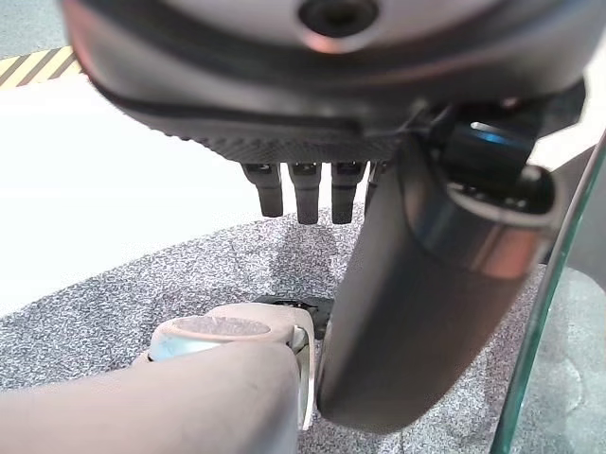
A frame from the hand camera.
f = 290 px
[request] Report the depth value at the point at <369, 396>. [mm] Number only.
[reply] 84
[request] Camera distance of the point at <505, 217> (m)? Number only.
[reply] 0.053
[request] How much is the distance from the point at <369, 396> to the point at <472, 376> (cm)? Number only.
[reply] 49.6
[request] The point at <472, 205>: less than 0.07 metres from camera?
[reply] Yes.
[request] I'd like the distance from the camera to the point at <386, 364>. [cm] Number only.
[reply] 7.6
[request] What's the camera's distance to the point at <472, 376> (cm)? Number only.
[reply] 47.6
